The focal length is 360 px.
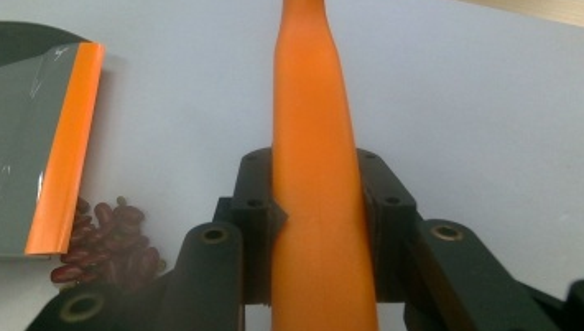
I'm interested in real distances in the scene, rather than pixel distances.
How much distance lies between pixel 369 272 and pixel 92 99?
0.716 ft

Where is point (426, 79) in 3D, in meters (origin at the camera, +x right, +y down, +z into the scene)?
(0.094, -0.060, 0.251)

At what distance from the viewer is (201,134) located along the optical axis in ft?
0.735

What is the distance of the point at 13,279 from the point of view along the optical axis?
0.165m

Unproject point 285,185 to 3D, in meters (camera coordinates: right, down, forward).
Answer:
(-0.002, 0.005, 0.090)

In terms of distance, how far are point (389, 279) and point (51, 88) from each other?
0.241 metres

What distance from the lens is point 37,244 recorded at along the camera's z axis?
0.544ft

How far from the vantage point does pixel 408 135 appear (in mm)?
217

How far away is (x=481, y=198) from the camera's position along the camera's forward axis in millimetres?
187

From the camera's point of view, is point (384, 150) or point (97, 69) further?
point (97, 69)

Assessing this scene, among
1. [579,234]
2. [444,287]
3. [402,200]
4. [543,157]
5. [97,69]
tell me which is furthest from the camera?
[97,69]

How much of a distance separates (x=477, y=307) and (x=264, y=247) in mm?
42

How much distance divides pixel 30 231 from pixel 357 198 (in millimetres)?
169

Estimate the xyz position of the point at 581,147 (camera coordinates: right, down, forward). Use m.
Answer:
(0.163, -0.010, 0.207)

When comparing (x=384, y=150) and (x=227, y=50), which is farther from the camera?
(x=227, y=50)

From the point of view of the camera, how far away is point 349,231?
82 millimetres

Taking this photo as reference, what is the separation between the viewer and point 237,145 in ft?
0.711

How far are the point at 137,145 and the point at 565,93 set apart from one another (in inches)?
10.89

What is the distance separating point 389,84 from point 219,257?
0.700 ft

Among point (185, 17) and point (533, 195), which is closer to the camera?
point (533, 195)

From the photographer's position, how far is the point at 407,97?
0.239 m

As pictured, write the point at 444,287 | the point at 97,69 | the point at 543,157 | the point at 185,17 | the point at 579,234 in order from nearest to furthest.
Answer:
the point at 444,287 → the point at 579,234 → the point at 543,157 → the point at 97,69 → the point at 185,17

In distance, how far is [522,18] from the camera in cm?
29.7
